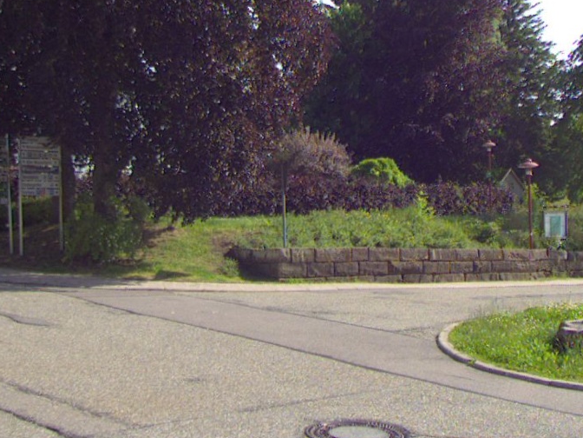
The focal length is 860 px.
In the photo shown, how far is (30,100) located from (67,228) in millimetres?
5848

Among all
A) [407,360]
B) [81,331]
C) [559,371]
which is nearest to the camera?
[559,371]

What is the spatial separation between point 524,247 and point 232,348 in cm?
1949

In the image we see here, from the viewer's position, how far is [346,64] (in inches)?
2735

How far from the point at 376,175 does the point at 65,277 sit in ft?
94.1

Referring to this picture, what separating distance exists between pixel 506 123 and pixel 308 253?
173 feet

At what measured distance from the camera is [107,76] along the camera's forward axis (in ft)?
57.6

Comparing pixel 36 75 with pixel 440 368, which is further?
pixel 36 75

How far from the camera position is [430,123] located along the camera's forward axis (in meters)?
60.9

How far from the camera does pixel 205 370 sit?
847 cm

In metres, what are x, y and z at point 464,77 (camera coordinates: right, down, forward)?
(12.46, -9.79, 62.38)

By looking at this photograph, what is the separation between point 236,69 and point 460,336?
31.8ft

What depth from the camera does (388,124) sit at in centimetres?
6461

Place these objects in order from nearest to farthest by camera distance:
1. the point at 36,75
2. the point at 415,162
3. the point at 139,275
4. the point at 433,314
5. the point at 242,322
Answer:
the point at 242,322 < the point at 433,314 < the point at 36,75 < the point at 139,275 < the point at 415,162

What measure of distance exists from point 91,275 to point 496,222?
15.0 metres

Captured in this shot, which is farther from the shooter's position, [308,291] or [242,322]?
[308,291]

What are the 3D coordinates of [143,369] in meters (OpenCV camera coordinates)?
(-1.46, 1.42, 8.43)

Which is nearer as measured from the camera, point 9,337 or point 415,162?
point 9,337

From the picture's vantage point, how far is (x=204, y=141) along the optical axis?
60.9 feet

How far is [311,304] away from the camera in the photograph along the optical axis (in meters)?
14.6

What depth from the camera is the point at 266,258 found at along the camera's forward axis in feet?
65.9

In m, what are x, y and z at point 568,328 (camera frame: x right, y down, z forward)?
(3.20, 1.21, 9.97)

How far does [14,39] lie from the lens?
17.0 metres
